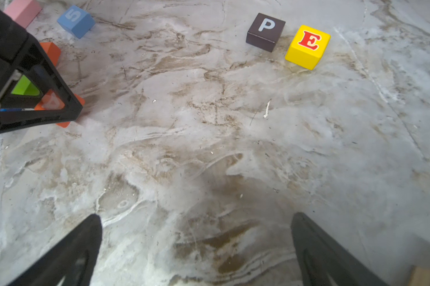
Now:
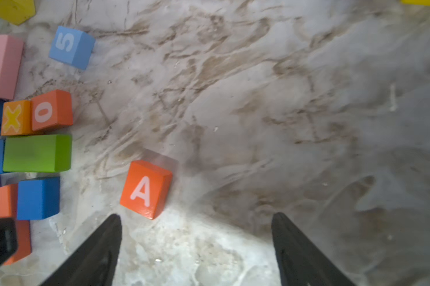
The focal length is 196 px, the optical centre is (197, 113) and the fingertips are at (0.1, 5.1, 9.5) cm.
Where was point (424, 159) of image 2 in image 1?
[274, 150]
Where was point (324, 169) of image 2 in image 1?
[214, 143]
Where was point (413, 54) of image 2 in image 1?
[284, 88]
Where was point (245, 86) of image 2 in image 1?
[183, 80]
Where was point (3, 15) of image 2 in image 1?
out of view
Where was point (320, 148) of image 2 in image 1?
[216, 129]
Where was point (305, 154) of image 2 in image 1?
[206, 130]
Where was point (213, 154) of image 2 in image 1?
[146, 116]
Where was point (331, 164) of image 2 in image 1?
[219, 140]
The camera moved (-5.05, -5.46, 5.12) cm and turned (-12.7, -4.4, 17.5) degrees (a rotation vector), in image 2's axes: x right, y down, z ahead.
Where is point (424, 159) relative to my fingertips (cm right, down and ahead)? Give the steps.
In image 1: (274, 150)
Lens distortion: small
Corrected for the turn = (274, 150) rotated by (12.7, 4.4, -17.5) degrees = (293, 79)
Parallax in x = 293 - 424 = -131 px
Pixels from centre = 293 - 197 = 96 px
Depth = (focal length * move right - pixels from centre * move ahead) / parallax = (196 * (-5.05) - 96 * 5.12) / (-131) = (-989.8 - 491.52) / (-131) = -1481.32 / (-131) = 11.3 cm
Right of the camera ~ 13.2 cm
Down from the camera ~ 2.5 cm
From the fingertips = (right, down, depth) - fingertips = (13.2, 2.5, 11.3) - (0.1, 5.1, 9.5) = (13.1, -2.6, 1.8) cm
Between the fingers? no
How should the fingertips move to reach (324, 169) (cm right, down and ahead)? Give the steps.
In image 1: (214, 143)
Lens distortion: small
Corrected for the turn = (214, 143) rotated by (12.7, 4.4, -17.5) degrees = (231, 91)
Parallax in x = 231 - 324 = -93 px
Pixels from centre = 231 - 197 = 34 px
Depth = (focal length * move right - pixels from centre * move ahead) / parallax = (196 * (-5.05) - 34 * 5.12) / (-93) = (-989.8 - 174.08) / (-93) = -1163.88 / (-93) = 12.5 cm
Right of the camera ~ 8.1 cm
Down from the camera ~ 3.4 cm
From the fingertips = (right, down, depth) - fingertips = (8.1, 3.4, 12.5) - (0.1, 5.1, 9.5) = (8.0, -1.7, 3.0) cm
Between the fingers? no
